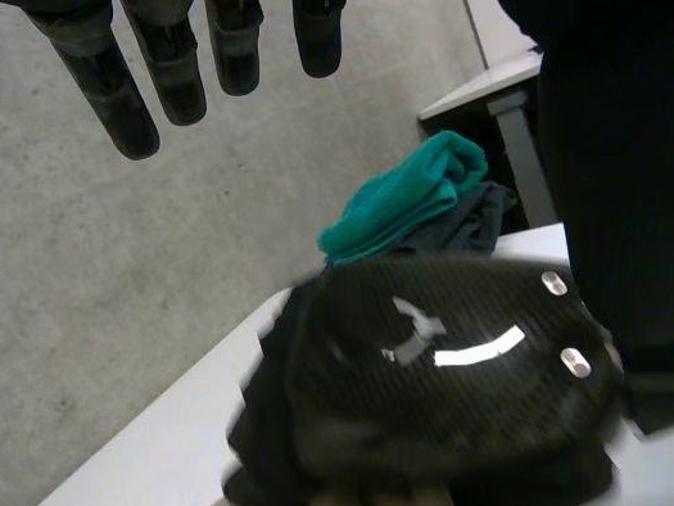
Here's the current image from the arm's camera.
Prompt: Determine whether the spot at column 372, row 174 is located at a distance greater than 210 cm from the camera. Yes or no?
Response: no

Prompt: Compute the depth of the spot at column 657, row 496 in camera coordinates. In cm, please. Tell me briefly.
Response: 27.0 cm from the camera.

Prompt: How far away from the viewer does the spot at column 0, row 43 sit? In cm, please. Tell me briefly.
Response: Approximately 65.1 cm.

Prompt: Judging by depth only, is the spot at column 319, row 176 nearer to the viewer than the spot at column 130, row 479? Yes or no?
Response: no

